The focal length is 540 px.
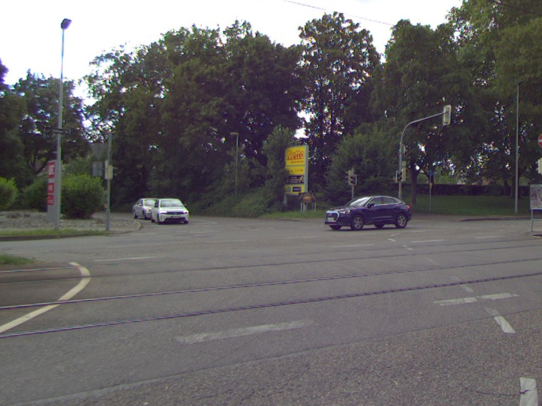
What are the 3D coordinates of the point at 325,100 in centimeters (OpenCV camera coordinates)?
(507, -907, 4903)

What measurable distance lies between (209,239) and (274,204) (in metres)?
23.5

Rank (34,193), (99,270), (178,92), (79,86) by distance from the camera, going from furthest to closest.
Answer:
(79,86), (178,92), (34,193), (99,270)

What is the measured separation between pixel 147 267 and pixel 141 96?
4190 centimetres

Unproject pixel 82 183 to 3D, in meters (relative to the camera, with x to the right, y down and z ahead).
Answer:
(-10.96, -1.12, 32.98)

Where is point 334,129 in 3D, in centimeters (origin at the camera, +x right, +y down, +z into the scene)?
(697, -770, 5762)

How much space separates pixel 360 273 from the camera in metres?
8.29

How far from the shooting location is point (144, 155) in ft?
180

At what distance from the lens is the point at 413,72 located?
132 ft

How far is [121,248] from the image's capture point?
12315 millimetres

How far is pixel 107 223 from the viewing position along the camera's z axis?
25.1m

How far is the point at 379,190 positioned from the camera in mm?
37609

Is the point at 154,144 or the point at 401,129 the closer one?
the point at 401,129

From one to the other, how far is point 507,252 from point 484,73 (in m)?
46.9

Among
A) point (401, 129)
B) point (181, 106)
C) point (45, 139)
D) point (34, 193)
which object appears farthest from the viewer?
point (45, 139)

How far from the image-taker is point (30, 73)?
7058 centimetres

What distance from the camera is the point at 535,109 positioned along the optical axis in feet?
136

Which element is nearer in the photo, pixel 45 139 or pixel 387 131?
pixel 387 131

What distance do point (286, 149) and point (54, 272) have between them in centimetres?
3112

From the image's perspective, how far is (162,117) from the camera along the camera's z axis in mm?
48124

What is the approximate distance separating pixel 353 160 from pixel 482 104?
1627cm

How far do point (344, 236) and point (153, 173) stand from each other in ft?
126

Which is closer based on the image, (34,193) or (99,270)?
(99,270)
